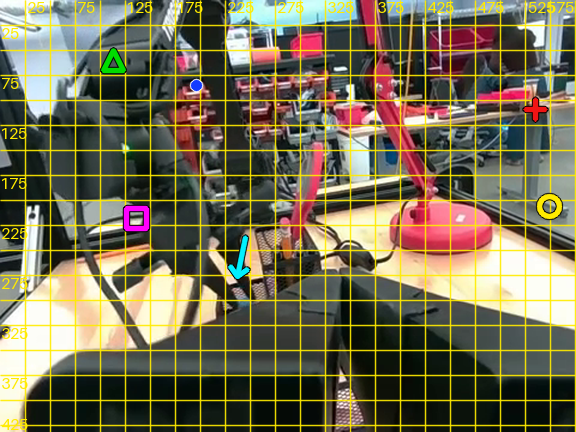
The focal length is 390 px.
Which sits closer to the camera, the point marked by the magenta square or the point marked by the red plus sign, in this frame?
The nearer one is the point marked by the magenta square.
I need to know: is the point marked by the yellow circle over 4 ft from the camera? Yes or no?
Yes.
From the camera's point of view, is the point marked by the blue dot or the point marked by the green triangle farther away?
the point marked by the blue dot
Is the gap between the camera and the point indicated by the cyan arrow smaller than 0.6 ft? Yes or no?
No.
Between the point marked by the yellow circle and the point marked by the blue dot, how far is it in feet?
About 7.9 ft.
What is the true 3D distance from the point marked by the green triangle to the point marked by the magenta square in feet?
About 1.7 ft, straight-line.
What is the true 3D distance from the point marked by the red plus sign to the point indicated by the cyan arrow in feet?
Best guess: 8.2 ft.
